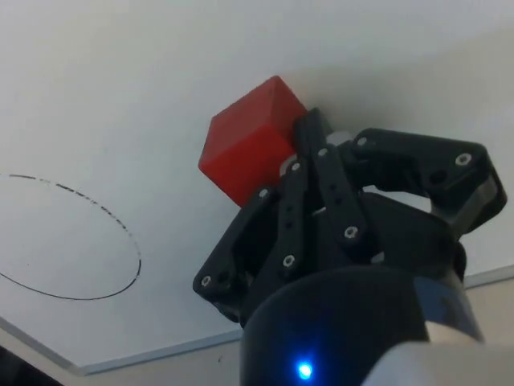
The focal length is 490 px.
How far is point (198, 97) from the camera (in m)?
0.283
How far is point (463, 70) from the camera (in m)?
0.256
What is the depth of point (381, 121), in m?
0.283
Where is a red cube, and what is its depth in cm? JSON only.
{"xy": [249, 144], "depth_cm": 24.3}
